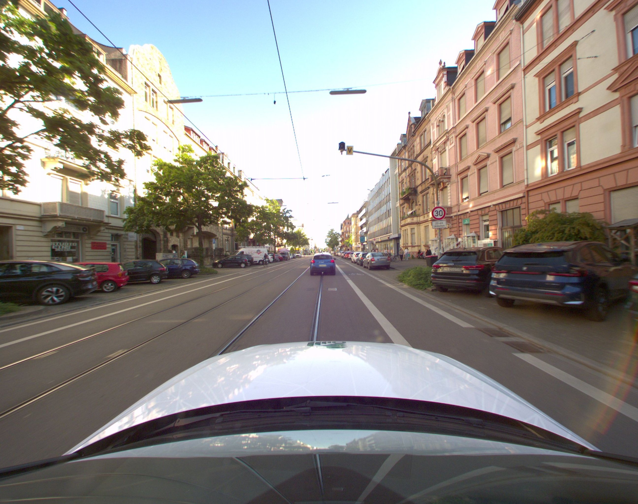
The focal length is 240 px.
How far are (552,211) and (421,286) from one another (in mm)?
9202

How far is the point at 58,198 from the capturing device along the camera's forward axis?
15907 millimetres

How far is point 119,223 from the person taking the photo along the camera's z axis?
802 inches

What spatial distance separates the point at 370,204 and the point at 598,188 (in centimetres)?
5416

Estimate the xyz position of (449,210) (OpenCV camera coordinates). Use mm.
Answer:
(12126, -3838, 23055)

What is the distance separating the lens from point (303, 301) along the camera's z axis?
7.52m

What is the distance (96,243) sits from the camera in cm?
1823

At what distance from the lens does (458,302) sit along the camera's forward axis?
23.1 ft

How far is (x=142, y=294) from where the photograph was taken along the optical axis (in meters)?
11.1

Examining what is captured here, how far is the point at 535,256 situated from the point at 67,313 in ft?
43.2

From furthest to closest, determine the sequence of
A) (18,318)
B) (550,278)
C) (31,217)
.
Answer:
(31,217), (18,318), (550,278)

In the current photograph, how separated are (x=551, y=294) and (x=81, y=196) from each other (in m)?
25.9

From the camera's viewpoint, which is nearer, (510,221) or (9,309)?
(9,309)

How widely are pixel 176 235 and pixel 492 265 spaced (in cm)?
3074

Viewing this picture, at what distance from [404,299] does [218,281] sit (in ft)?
38.2

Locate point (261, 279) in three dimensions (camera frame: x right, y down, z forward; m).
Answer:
(-3.77, 1.74, 14.52)

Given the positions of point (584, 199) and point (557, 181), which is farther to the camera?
point (557, 181)

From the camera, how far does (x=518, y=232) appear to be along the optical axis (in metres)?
13.5

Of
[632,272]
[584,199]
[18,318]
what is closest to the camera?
[632,272]

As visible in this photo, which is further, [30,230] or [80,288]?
[30,230]

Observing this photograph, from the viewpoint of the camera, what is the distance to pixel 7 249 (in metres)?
13.6

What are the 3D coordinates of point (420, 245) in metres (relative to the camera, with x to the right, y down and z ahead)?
(12.43, -0.67, 30.63)

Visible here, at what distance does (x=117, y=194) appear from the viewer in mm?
20389
